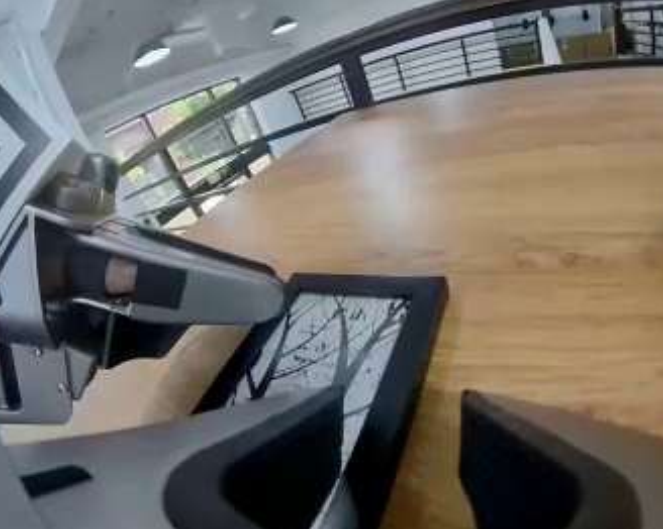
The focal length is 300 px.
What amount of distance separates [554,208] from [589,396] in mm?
141

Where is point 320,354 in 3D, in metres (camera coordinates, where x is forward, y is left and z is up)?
(0.161, 0.007, -0.047)

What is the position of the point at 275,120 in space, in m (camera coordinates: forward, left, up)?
(6.246, 1.277, 3.064)

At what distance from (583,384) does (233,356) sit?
0.18m

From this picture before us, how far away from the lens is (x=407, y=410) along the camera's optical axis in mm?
117

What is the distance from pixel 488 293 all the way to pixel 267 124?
691.3 cm

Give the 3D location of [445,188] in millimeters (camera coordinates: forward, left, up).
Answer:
(260, -103, 70)

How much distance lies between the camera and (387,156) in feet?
1.28

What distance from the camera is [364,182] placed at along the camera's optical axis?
1.121 feet

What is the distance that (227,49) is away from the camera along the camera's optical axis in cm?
456.2

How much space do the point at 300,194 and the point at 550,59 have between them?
194.10 inches

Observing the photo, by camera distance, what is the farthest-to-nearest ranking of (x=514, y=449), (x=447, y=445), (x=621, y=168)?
(x=621, y=168) > (x=447, y=445) > (x=514, y=449)

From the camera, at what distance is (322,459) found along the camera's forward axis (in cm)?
8.9

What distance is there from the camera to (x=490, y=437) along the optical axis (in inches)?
2.74

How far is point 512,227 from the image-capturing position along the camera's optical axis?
0.18 metres

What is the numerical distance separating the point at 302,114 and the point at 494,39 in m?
4.13

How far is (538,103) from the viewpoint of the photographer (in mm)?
353

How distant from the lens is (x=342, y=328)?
0.17m

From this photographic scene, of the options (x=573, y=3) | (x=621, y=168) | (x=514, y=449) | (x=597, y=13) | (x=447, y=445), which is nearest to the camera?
(x=514, y=449)

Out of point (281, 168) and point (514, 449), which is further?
point (281, 168)

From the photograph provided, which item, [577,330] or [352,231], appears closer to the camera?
[577,330]

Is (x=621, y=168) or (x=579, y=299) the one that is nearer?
(x=579, y=299)

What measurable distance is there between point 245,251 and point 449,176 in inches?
8.70
